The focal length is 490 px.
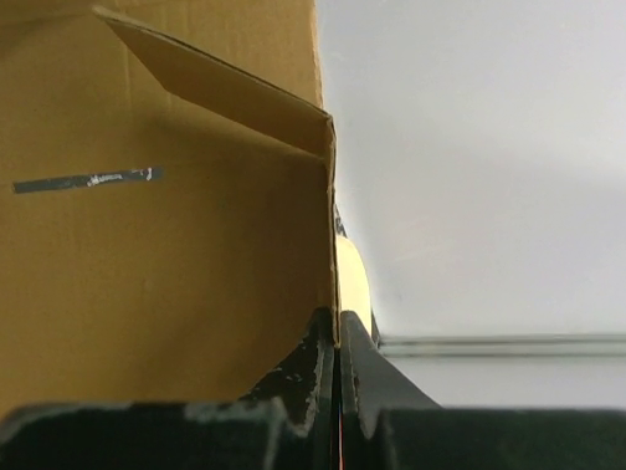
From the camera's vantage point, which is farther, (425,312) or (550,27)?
(425,312)

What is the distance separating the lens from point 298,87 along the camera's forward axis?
0.548 ft

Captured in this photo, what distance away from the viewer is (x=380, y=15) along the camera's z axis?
0.53 m

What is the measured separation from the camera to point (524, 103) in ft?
1.76

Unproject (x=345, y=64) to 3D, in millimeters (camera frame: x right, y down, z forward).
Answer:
(39, -198, 571)

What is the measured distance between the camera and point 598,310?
0.68 m

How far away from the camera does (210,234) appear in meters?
0.18

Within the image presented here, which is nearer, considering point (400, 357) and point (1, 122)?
point (1, 122)

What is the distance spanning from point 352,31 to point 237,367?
1.535 feet

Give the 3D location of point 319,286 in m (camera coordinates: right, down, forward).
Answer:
(0.003, 0.018, 0.168)

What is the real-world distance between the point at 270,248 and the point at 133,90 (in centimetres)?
7.5

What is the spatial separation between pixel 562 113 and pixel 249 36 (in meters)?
0.47

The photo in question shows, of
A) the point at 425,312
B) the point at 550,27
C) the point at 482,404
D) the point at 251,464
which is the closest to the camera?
the point at 251,464

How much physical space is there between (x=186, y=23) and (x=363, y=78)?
1.413ft

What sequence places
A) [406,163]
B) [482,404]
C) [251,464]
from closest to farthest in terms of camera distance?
1. [251,464]
2. [406,163]
3. [482,404]

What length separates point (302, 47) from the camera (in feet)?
0.55

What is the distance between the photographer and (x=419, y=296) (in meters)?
0.77

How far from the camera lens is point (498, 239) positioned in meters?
0.66

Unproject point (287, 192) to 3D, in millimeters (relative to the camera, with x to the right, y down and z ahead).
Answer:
(-9, -15, 171)

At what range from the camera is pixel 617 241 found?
0.60 meters

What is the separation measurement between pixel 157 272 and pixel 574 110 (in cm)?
51.1

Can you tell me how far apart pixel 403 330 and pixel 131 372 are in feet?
2.30
